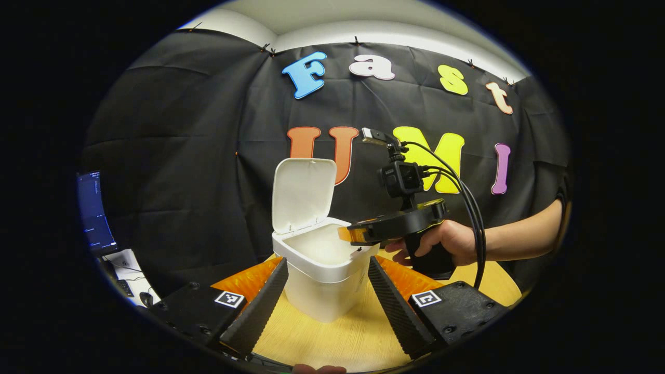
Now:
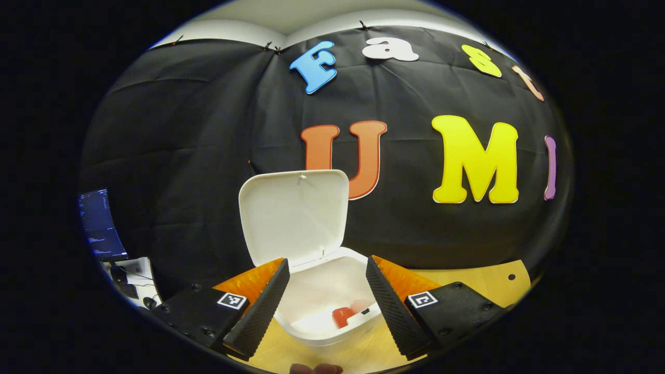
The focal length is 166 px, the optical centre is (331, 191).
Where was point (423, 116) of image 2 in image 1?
[388, 126]
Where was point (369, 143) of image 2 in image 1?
[344, 144]
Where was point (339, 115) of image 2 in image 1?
[321, 119]
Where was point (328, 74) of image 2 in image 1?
[317, 83]
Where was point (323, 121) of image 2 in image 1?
[307, 123]
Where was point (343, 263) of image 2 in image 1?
[331, 230]
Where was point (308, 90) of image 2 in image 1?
[297, 95]
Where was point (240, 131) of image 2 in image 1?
[231, 125]
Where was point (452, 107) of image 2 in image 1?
[411, 120]
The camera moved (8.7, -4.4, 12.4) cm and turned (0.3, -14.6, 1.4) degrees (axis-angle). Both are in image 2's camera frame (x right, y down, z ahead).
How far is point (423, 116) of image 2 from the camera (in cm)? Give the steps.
Match in image 1: (388, 126)
Lens distortion: too large to triangulate
Estimated depth ≈ 39.6 cm
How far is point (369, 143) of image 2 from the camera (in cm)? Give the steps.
Match in image 1: (344, 144)
Lens distortion: too large to triangulate
Estimated depth ≈ 48.1 cm
